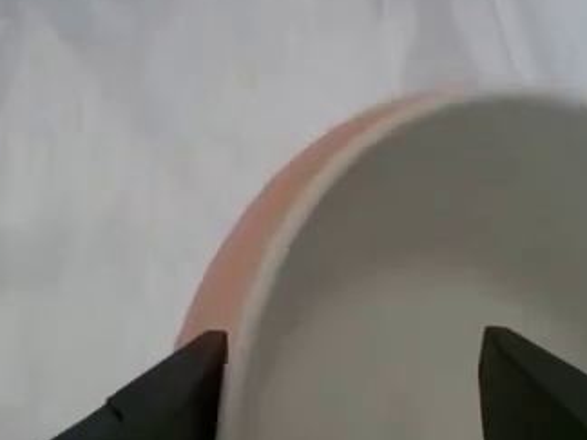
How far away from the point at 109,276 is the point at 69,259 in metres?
0.030

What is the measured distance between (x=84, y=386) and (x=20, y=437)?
39mm

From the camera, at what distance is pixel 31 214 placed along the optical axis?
334mm

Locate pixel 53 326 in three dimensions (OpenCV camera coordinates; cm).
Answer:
(-12.5, 5.6, 29.5)

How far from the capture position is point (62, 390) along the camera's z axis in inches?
10.87

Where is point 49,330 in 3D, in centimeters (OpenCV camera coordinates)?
(-12.7, 5.8, 29.5)

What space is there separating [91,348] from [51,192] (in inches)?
4.12

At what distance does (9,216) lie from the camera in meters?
0.337

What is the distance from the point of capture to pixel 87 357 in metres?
0.281

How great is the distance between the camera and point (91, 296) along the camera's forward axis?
297mm

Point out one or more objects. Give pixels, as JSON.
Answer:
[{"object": "cream bowl", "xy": [499, 308]}]

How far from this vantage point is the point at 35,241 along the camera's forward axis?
0.325 meters

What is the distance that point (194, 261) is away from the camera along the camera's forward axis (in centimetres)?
28.8

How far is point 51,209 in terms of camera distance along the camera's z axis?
1.087 feet
